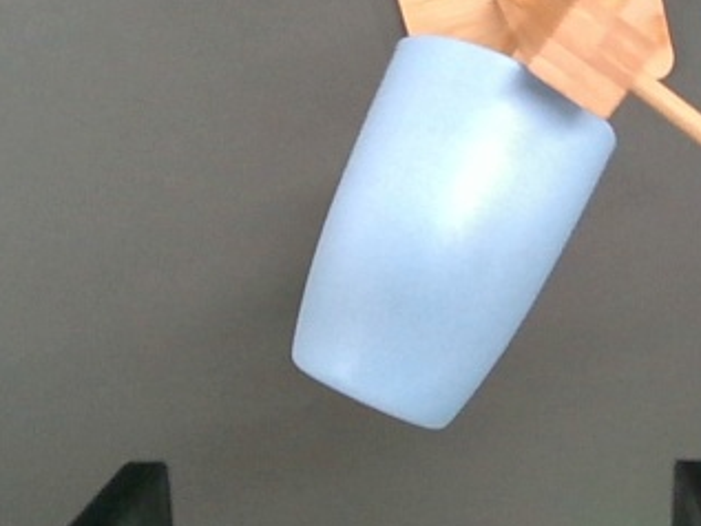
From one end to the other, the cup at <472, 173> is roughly 108 mm.
